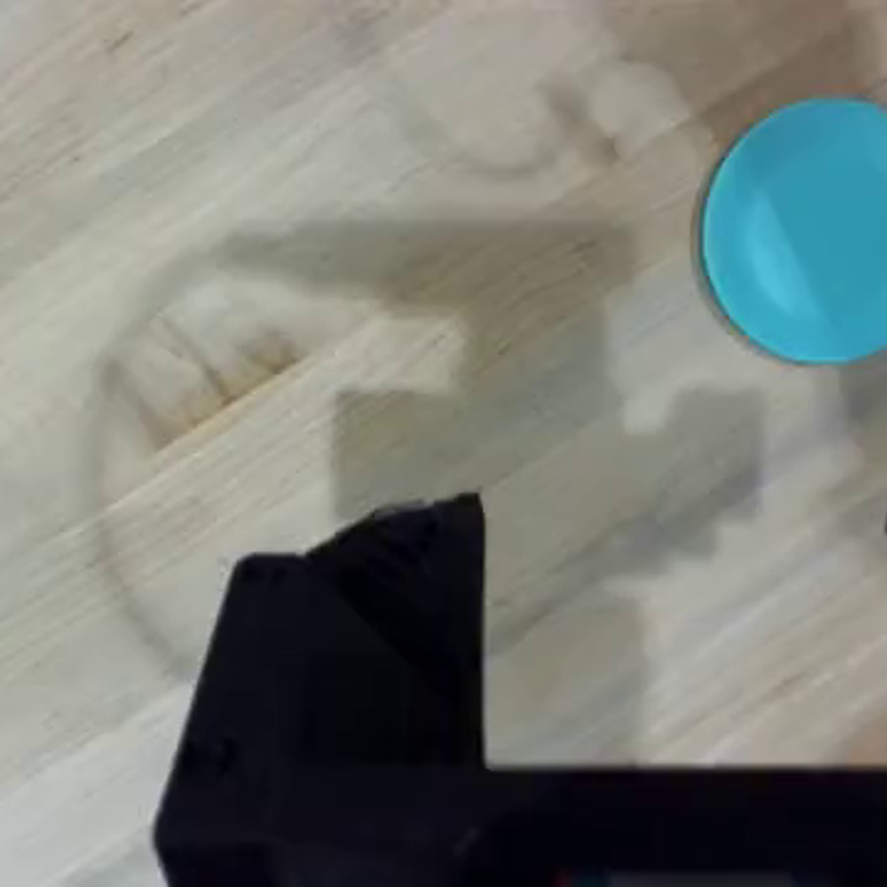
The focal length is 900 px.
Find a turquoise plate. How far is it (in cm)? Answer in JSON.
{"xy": [831, 227], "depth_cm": 39.8}
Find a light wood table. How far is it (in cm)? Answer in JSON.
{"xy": [3, 225], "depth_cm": 36.7}
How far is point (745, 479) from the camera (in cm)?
41.2
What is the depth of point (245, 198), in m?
0.376
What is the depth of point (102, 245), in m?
0.372
